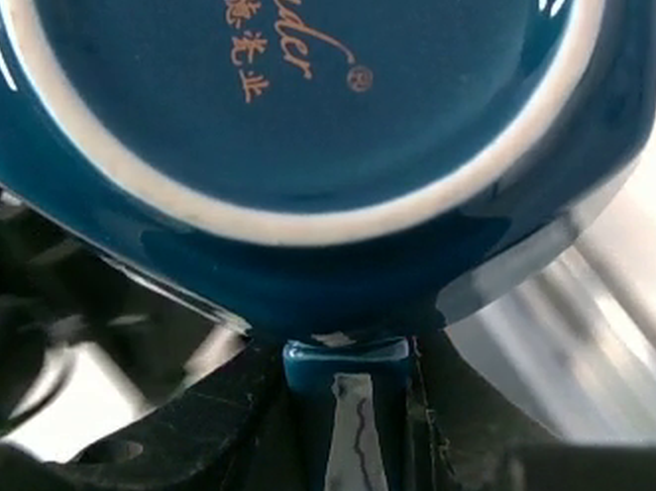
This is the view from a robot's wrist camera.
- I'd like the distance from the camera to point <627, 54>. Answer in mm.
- 75 mm
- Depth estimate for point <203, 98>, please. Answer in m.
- 0.08 m
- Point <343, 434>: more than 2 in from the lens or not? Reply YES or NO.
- YES
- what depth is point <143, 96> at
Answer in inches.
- 3 in
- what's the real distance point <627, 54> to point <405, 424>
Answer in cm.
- 5 cm
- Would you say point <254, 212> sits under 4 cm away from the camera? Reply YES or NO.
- NO
